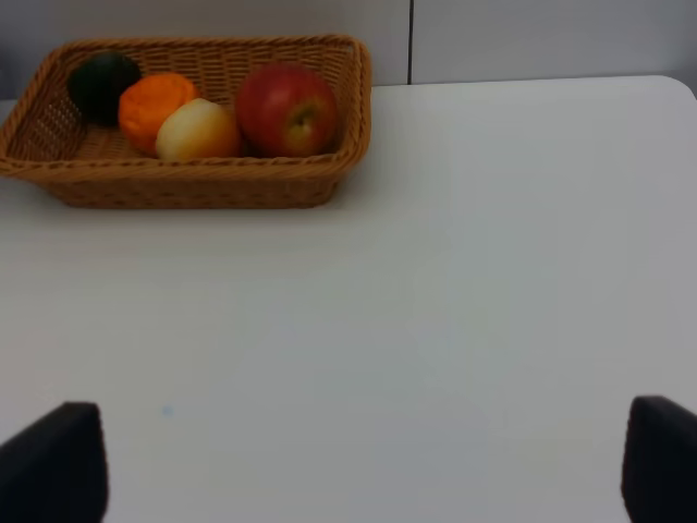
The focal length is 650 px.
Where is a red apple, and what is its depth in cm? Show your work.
Location: (289, 109)
Edge pixels: (235, 110), (337, 110)
Size in pixels = 337 − 235 = 102 px
True size ≈ 8.4 cm
Distance = focal length × true size ÷ size in pixels = 650 × 8.4 ÷ 102 = 53.5 cm
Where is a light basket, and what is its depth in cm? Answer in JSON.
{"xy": [208, 180], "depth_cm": 50.0}
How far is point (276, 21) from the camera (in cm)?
62.5
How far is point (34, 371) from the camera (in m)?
0.458
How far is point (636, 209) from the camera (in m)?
0.547
